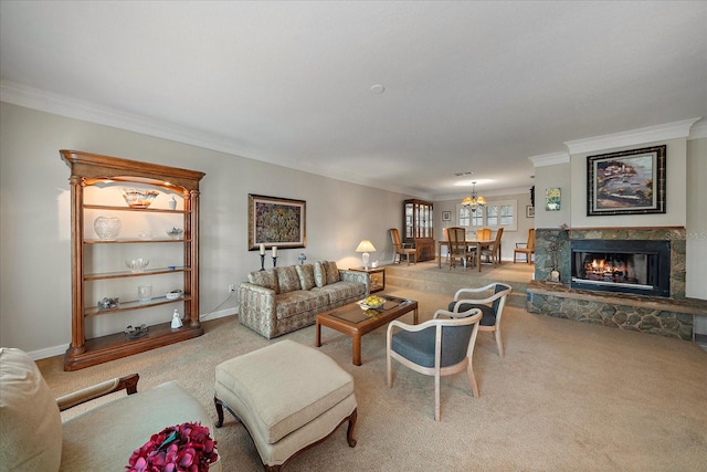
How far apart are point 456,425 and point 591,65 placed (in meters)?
3.06

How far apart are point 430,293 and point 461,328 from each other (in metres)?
3.90

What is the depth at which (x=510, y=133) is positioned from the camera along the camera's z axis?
12.2 feet

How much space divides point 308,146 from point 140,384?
11.5ft

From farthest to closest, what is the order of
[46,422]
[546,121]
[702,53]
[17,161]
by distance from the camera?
[546,121]
[17,161]
[702,53]
[46,422]

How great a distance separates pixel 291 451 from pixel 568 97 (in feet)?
12.7

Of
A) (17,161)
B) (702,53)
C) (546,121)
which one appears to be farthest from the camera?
(546,121)

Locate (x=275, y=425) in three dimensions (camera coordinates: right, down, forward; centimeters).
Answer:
(-38, 93, 131)

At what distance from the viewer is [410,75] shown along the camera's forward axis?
2.37 metres

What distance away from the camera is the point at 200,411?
51.7 inches

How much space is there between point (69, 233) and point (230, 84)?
2.38 m

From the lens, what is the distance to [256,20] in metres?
1.78

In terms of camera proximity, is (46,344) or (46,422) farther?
(46,344)

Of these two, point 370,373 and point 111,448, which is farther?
point 370,373

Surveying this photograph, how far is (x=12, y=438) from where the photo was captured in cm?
83

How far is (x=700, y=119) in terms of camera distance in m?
3.31

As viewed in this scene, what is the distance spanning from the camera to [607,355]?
2857 millimetres

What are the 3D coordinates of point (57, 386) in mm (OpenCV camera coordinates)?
(-2532, 1287, 2279)

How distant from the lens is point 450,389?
7.43 feet

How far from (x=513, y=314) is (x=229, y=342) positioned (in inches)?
164

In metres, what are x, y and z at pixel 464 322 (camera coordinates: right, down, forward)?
(0.77, 0.60, 1.85)

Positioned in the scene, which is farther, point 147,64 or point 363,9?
point 147,64

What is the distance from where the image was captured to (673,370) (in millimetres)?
2543
